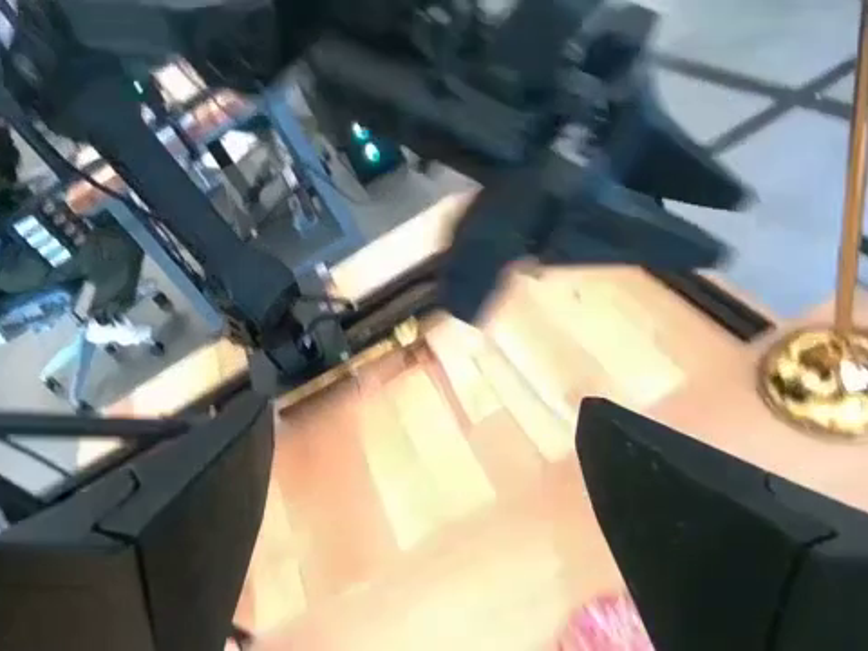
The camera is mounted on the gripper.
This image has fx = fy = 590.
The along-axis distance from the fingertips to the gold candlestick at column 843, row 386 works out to 15 cm.
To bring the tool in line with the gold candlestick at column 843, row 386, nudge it right.
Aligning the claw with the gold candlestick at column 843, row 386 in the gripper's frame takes 21 cm to the right and 7 cm down.
